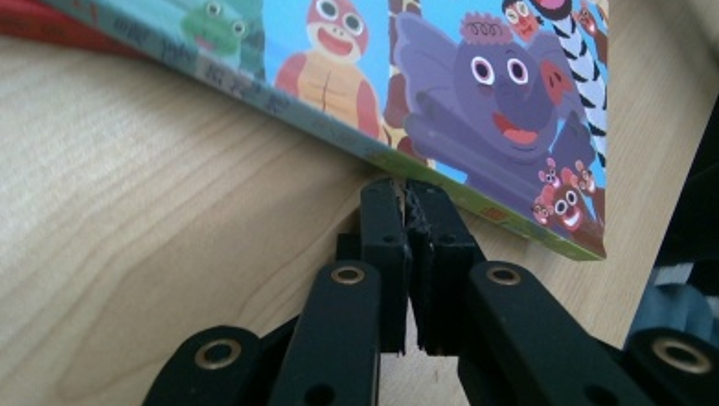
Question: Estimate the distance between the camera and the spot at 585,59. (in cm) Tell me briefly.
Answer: Estimated at 14.7 cm.

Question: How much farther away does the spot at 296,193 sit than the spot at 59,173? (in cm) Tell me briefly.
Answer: Something like 2.3 cm.

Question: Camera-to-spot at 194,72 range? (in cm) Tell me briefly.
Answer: Looks like 8.6 cm.

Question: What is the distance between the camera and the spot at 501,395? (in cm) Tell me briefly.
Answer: Roughly 6.5 cm from the viewpoint.

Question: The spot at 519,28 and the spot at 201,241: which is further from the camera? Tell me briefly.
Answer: Probably the spot at 519,28.

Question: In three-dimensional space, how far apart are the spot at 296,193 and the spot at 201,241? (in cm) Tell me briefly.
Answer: Looks like 2.6 cm.

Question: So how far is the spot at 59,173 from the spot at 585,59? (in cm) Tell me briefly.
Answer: Somewhere around 16.6 cm.

